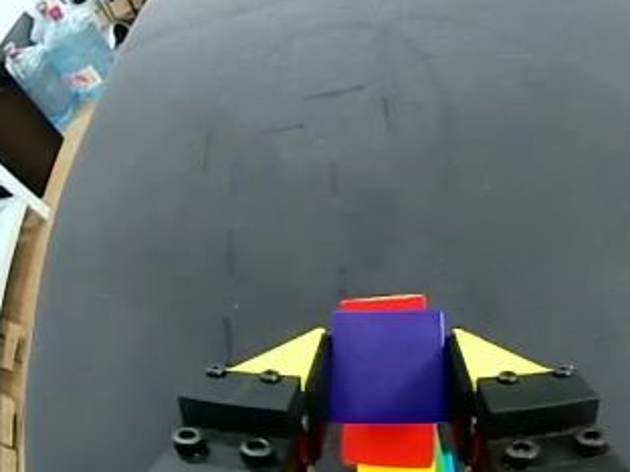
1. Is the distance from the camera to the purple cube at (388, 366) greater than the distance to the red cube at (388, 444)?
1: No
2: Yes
1: No
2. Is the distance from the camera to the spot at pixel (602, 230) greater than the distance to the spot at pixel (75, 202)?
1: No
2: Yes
1: No
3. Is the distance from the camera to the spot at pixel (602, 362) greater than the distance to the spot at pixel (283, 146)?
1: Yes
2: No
2: No
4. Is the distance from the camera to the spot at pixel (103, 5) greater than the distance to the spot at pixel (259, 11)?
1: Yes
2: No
1: Yes
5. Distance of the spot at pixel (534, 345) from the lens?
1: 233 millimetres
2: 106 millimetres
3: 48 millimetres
1: 233 millimetres
